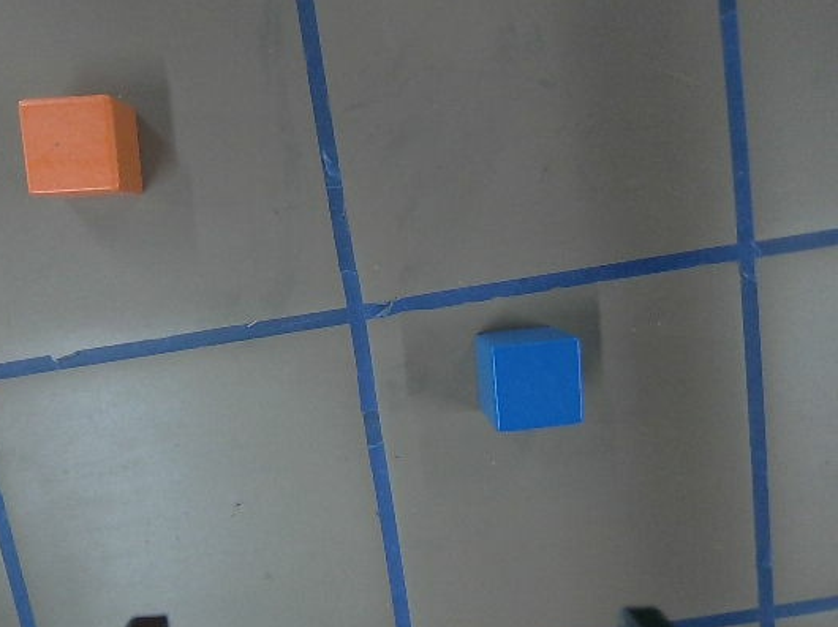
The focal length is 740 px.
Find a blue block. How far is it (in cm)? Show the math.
Pixel: (530, 367)
Edge pixels: (526, 330), (533, 429)
Span in pixels = √((533 − 526)² + (429 − 330)²) = 99 px
Actual span ≈ 5.8 cm
Depth = focal length × actual span / span in pixels = 740 × 5.8 / 99 = 43.4 cm
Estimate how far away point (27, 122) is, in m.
0.39
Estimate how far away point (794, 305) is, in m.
0.45
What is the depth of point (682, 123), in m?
0.43
